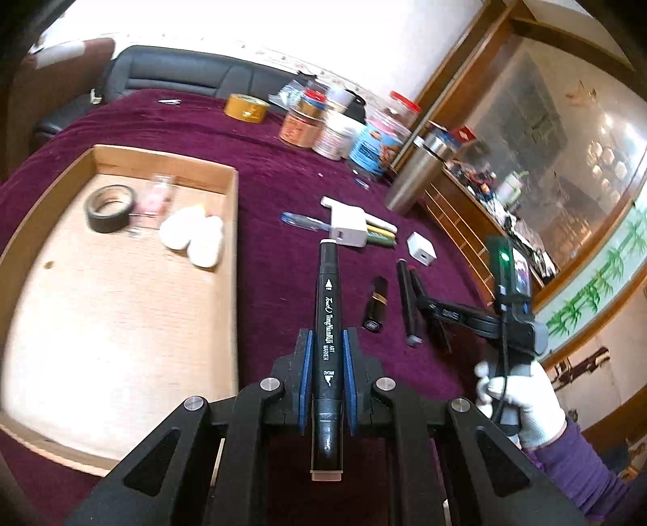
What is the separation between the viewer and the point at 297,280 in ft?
0.823

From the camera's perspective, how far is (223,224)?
0.223m

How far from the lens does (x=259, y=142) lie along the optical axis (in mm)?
435

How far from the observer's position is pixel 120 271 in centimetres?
15.2

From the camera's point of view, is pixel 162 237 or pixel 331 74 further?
pixel 331 74

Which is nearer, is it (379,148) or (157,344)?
(157,344)

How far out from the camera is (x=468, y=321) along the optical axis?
0.207 m

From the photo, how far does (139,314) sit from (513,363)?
32.5 cm

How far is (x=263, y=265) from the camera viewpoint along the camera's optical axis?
0.792ft

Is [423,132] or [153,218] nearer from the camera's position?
[153,218]

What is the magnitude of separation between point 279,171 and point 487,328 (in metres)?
0.375

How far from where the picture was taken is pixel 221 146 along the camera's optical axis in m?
0.363

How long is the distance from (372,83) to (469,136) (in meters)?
0.850

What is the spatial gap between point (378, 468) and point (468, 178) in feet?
4.451

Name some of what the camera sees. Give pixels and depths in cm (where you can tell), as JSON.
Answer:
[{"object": "brown tape roll", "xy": [246, 107], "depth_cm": 47.9}, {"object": "clear blue pen", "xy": [301, 220]}, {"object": "cardboard tray", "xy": [121, 303], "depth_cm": 13.9}, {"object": "black art marker", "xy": [328, 319], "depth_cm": 11.8}]

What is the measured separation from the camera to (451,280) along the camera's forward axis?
44.0 cm

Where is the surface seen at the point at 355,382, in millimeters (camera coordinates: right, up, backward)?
(11, -37, -78)

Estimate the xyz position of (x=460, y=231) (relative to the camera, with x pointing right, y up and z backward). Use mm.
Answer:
(641, 194, -1036)
